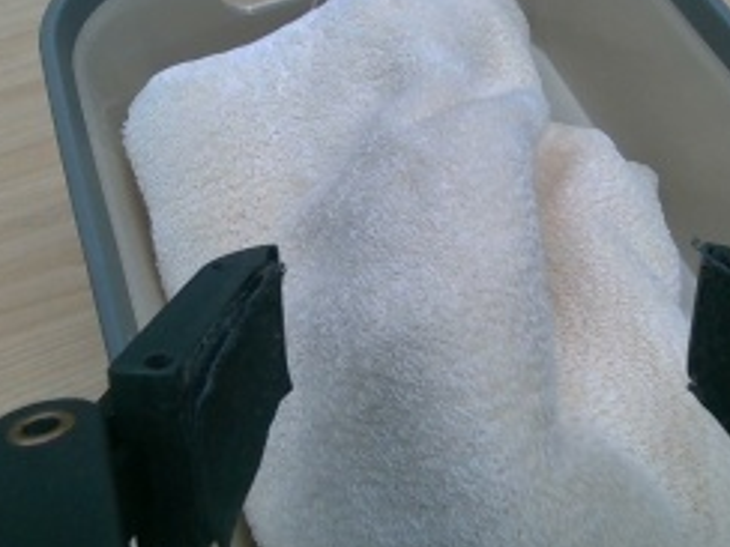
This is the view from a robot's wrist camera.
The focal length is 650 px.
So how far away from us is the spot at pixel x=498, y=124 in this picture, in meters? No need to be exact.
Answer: Estimated at 0.16 m.
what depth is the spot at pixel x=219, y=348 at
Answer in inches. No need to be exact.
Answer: Somewhere near 3 in.
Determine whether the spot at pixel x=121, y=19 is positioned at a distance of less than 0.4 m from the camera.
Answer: yep
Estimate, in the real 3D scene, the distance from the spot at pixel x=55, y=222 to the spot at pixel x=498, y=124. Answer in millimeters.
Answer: That's roughly 197 mm.
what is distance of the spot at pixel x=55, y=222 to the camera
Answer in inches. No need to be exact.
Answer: Depth: 11 in.
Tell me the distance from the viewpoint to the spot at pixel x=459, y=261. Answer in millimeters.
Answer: Roughly 137 mm from the viewpoint.
